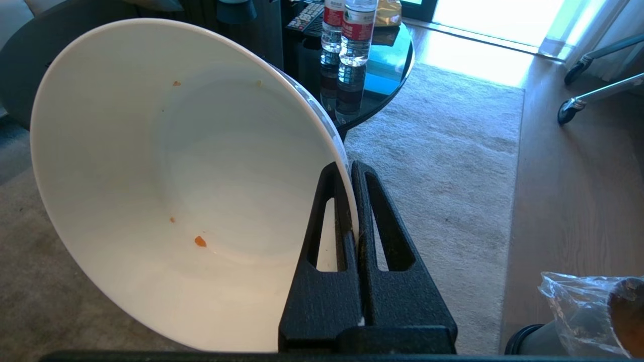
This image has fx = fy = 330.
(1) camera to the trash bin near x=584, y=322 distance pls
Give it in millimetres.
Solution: About 510 mm.
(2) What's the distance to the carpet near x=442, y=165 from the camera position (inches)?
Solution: About 44 in.
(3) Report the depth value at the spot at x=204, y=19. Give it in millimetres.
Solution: About 842 mm.
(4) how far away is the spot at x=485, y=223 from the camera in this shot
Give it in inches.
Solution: About 38 in.
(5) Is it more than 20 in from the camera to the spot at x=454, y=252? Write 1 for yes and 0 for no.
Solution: 1
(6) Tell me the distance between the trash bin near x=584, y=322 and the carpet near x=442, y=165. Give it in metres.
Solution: About 0.68 m.
